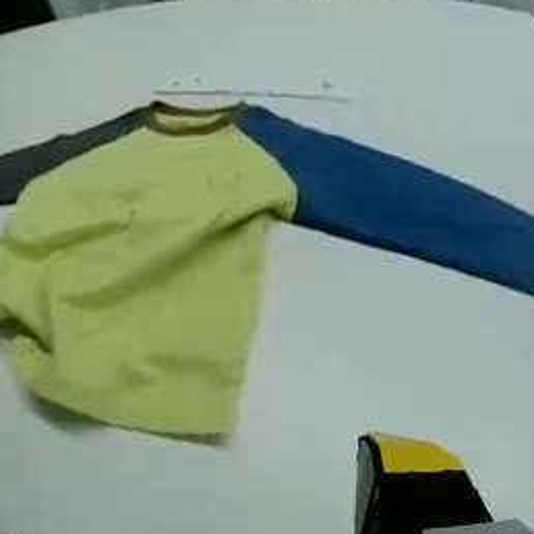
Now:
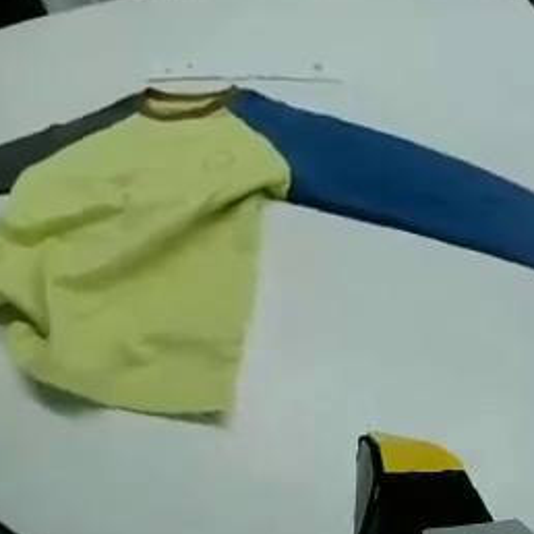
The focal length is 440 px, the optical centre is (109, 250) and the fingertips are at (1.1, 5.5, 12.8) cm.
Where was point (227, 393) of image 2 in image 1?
[229, 415]
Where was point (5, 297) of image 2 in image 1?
[9, 311]
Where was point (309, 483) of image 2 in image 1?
[308, 503]
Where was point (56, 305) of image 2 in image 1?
[61, 322]
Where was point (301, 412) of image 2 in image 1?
[302, 434]
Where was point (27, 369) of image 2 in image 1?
[31, 385]
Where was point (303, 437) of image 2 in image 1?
[304, 458]
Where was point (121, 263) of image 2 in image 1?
[126, 281]
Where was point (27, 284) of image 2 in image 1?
[32, 299]
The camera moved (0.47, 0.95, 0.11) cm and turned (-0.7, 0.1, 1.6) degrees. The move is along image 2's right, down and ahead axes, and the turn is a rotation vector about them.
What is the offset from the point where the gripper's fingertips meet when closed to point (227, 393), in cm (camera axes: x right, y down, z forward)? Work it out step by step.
Match in image 1: (229, 415)
Lens distortion: too large to triangulate
Depth by eye ~ 25.3 cm
Right of the camera ~ 7.3 cm
Down from the camera ~ 8.8 cm
From the fingertips = (right, down, depth) - fingertips = (7.3, 8.8, 25.3) - (1.1, 5.5, 12.8) = (6.2, 3.3, 12.5) cm
Between the fingers? no
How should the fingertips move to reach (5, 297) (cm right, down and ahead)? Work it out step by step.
Match in image 1: (9, 311)
Lens distortion: too large to triangulate
Depth by eye ~ 35.6 cm
Right of the camera ~ -8.6 cm
Down from the camera ~ 3.8 cm
From the fingertips = (right, down, depth) - fingertips = (-8.6, 3.8, 35.6) - (1.1, 5.5, 12.8) = (-9.7, -1.7, 22.8) cm
Between the fingers? no
